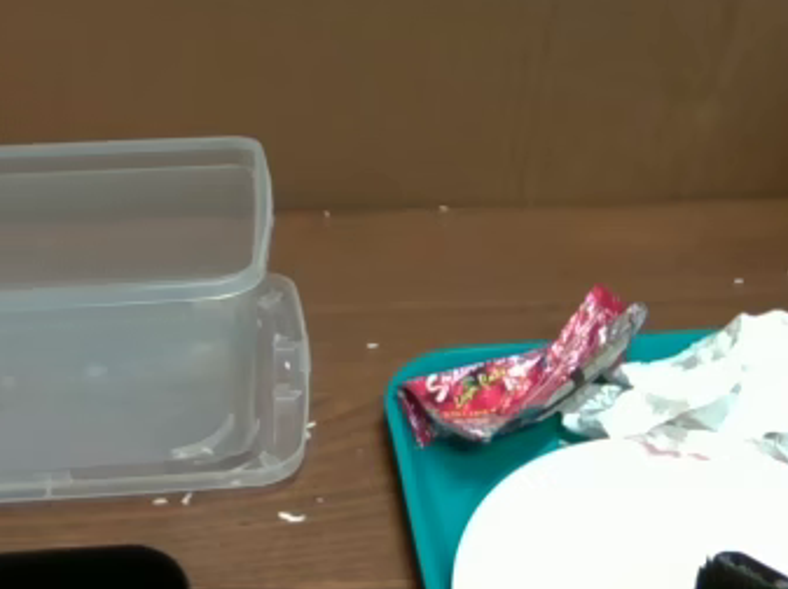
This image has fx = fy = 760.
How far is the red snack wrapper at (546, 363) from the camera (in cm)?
39.3
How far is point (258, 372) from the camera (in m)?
0.415
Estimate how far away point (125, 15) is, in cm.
53.5
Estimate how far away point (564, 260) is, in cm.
53.6
